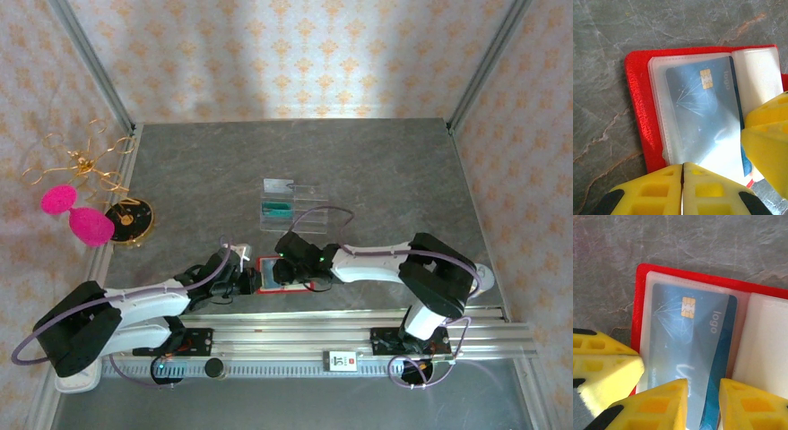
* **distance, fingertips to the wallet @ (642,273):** 8.1 cm.
